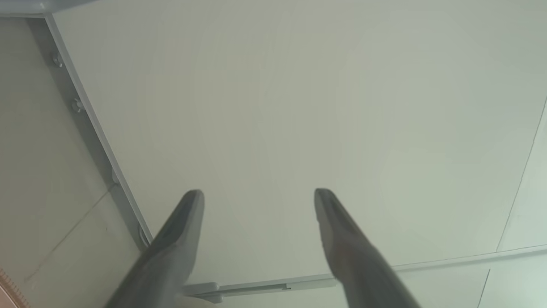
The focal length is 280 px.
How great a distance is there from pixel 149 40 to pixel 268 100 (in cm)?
29.3

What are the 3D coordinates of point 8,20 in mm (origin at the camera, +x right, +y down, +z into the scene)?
(-552, -279, 536)

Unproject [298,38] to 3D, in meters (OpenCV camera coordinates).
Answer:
(0.053, -0.245, 0.599)

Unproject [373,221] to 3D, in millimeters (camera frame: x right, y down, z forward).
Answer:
(302, 204, 848)

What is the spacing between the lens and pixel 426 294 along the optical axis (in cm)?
98.4

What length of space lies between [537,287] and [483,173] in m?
0.597

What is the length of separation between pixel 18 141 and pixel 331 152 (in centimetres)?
69.7

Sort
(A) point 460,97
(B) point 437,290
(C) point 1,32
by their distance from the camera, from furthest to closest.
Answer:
(B) point 437,290
(A) point 460,97
(C) point 1,32

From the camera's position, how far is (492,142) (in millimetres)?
713

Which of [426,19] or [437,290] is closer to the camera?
[426,19]

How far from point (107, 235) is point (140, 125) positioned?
1.136 ft

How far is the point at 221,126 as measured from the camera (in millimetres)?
697

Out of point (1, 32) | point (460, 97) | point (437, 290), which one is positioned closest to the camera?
point (1, 32)

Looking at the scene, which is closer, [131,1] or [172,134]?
[131,1]

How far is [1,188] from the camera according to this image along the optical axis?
1.571 feet

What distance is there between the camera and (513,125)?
2.261 ft

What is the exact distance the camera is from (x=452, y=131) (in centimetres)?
70.1

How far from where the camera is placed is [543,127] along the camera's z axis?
2.263 feet

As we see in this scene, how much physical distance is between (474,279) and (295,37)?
3.256 ft

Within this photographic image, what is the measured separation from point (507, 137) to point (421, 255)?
1.444 ft

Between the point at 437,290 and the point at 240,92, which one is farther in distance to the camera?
the point at 437,290

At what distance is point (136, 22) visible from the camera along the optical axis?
581 millimetres

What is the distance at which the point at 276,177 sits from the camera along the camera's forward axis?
30.45 inches
